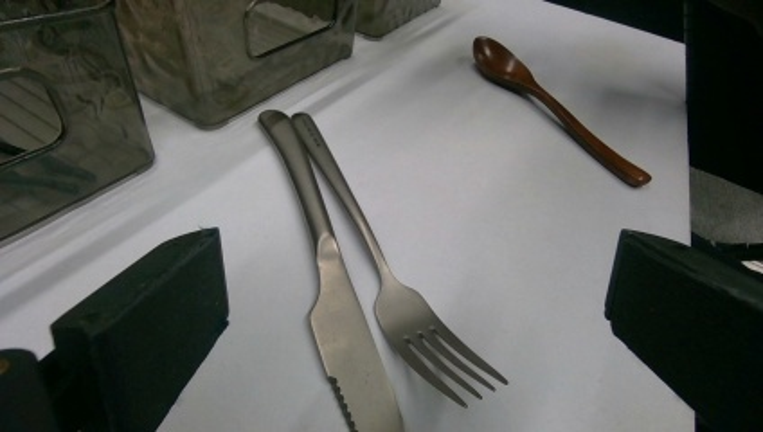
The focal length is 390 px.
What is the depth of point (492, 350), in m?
0.159
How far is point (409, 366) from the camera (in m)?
0.148
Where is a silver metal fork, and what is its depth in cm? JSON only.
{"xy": [421, 339], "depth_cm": 15.7}
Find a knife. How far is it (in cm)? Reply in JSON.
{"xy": [351, 359], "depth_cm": 14.6}
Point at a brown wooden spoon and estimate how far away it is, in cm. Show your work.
Location: (501, 67)
Endpoints: (474, 46), (651, 179)
Size in pixels = sqrt((651 - 474)^2 + (179 - 46)^2) = 221 px
Actual size: about 17.1 cm
Distance = focal length * actual size / size in pixels = 390 * 17.1 / 221 = 30.2 cm
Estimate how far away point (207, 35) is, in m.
0.194
